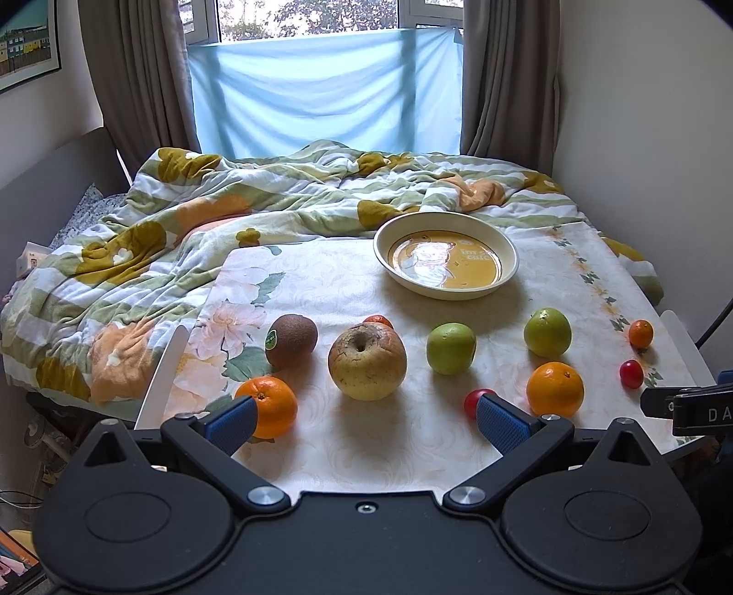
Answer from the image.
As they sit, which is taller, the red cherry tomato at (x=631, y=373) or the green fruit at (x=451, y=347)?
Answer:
green fruit
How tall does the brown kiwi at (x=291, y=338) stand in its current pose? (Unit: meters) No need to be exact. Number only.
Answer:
0.04
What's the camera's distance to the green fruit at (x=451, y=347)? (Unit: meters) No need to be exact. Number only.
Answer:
0.30
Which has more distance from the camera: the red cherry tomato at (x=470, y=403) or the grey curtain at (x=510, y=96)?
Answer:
grey curtain
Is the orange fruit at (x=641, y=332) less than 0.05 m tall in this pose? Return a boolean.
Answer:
true
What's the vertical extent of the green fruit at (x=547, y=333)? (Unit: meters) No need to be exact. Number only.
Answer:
0.05
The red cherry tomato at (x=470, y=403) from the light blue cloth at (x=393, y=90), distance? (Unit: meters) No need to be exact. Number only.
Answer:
1.53
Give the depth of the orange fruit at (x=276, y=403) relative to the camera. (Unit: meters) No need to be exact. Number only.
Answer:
0.27
